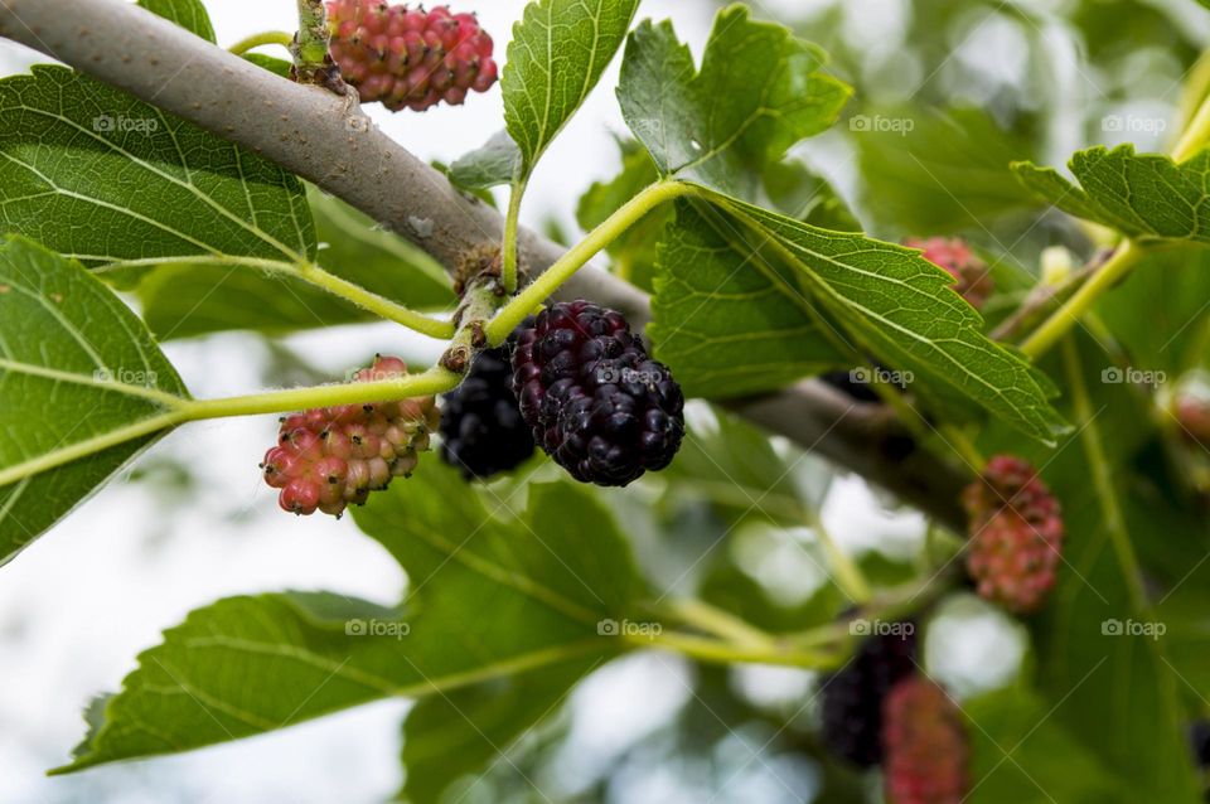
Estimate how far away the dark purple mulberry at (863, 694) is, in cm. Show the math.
Edge pixels: (909, 619), (852, 768)
Real size ≈ 2.2 cm
Size in the image = sqrt((909 - 852)^2 + (768 - 619)^2) = 160 px
Focal length ≈ 2740 px
Depth = focal length * real size / size in the image = 2740 * 2.2 / 160 = 37.7 cm
